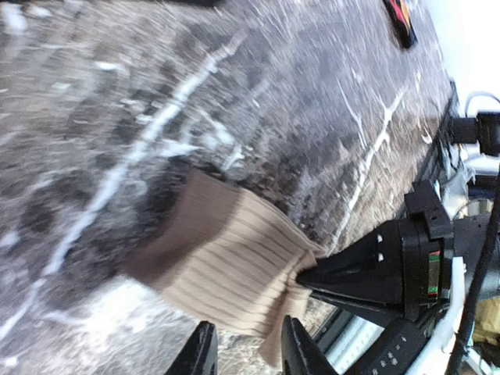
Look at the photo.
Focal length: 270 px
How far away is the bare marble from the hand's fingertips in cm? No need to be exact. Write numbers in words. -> Fifteen centimetres.
